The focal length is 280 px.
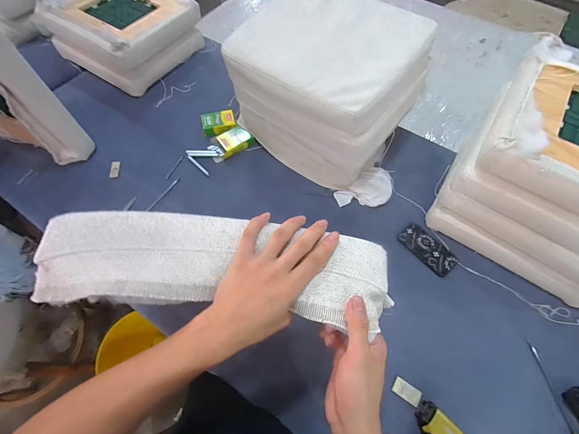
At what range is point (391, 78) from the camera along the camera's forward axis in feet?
2.194

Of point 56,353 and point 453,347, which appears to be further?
point 56,353

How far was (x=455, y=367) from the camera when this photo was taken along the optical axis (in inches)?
26.77

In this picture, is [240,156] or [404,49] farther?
[240,156]

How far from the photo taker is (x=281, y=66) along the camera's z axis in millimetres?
713

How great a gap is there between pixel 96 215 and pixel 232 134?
0.712 m

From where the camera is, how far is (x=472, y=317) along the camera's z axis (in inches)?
27.74

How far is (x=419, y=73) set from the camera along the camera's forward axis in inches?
31.27

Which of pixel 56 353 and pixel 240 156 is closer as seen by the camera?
pixel 240 156

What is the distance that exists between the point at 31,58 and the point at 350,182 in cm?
163.1

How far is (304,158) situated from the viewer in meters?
0.905

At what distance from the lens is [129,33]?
1.026 metres

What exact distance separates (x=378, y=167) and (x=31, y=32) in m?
1.709

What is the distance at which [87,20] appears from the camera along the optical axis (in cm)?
101.8

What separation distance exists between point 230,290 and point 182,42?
125.8 centimetres

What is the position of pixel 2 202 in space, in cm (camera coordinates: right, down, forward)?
(-93.7, -4.7, 90.1)

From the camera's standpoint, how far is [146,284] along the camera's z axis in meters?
0.324

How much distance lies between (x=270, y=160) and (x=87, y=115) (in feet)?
2.061

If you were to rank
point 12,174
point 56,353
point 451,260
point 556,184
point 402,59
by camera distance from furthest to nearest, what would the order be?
point 56,353 > point 12,174 > point 451,260 > point 402,59 > point 556,184

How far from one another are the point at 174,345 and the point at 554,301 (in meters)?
0.953

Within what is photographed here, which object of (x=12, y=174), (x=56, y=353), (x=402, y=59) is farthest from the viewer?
(x=56, y=353)

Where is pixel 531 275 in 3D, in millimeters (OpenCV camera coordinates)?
(651, 157, 743)

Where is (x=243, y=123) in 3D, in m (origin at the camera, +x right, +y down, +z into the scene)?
(-0.178, -0.360, 1.060)
